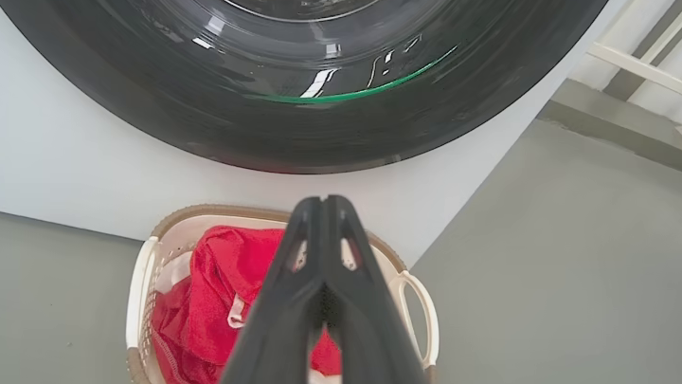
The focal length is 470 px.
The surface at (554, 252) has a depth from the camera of 0.953 m.
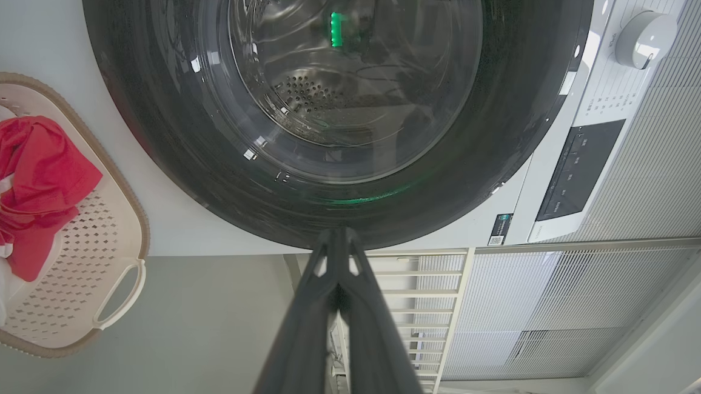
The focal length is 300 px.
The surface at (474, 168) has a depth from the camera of 0.362 m.
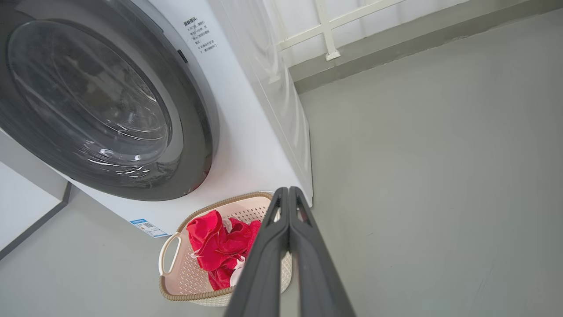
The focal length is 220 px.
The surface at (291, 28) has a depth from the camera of 1.124 m.
